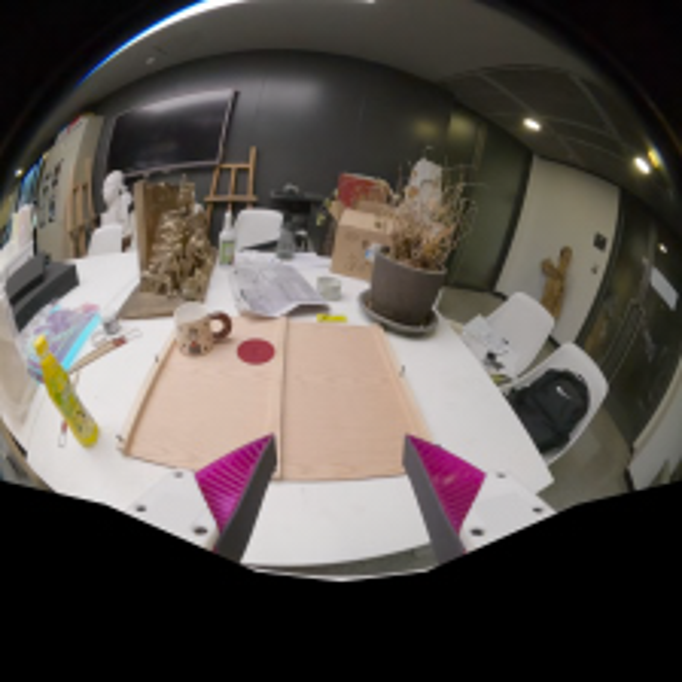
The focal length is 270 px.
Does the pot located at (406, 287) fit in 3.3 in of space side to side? no
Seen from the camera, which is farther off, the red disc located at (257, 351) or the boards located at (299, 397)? the red disc
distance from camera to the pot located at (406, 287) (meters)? 0.725 m
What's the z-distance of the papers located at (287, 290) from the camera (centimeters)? 86.0 cm
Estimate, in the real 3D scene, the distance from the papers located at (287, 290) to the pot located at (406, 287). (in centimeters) 38.5 cm
